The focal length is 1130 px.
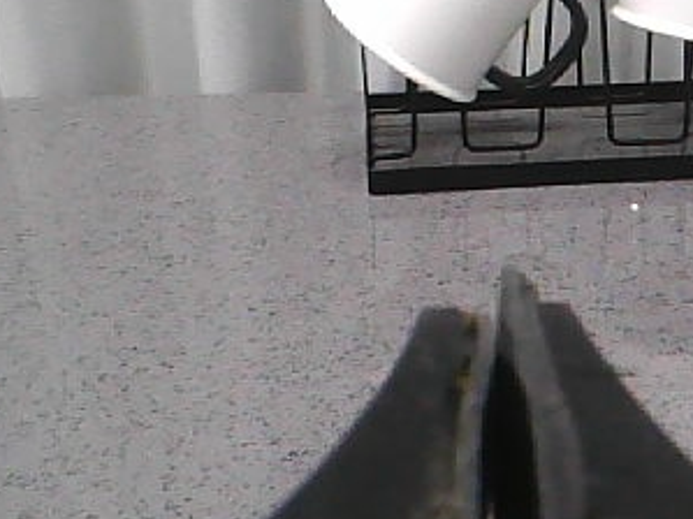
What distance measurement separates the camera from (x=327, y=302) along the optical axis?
0.505 m

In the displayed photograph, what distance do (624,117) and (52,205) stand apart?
0.335m

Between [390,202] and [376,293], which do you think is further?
[390,202]

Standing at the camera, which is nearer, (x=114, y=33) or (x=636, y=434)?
(x=636, y=434)

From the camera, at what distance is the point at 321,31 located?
0.776m

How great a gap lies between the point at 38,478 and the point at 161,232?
0.635 ft

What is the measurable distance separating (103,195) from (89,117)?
14.0 centimetres

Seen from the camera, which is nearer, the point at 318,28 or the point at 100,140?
the point at 100,140

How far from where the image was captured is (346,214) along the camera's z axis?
1.933 ft

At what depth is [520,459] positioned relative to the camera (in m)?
0.098

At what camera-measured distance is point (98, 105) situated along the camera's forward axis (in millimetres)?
774

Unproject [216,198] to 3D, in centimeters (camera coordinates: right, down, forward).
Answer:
(-6.8, -3.3, 61.9)

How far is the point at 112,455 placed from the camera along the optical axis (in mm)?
419

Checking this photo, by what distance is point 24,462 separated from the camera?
0.419 meters

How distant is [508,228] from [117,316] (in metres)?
0.187

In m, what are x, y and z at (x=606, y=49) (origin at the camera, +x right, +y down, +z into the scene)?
(0.160, -0.129, 0.685)

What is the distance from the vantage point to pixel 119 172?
0.662 meters
